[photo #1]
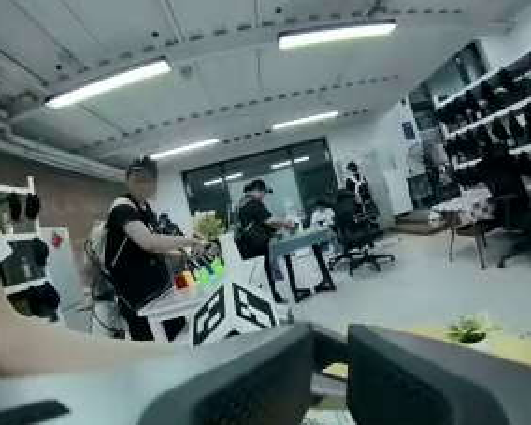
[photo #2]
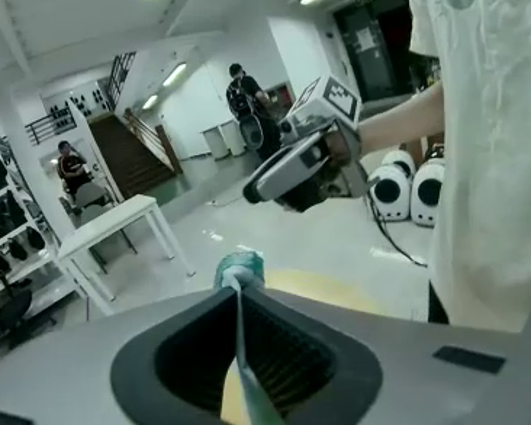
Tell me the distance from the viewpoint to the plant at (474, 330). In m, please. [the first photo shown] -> 0.37 m
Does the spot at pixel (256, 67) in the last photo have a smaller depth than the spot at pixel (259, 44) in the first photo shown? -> no
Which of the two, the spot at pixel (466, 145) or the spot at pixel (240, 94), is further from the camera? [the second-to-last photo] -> the spot at pixel (240, 94)
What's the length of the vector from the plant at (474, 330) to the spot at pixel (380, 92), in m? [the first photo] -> 4.89 m
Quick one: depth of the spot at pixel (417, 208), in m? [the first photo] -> 4.56 m
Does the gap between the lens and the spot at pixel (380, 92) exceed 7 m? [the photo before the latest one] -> no
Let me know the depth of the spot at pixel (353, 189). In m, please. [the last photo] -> 0.28 m
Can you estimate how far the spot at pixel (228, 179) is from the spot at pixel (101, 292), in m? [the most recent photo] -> 2.61 m
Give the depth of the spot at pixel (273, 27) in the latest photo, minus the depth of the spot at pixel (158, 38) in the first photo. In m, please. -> 0.37 m
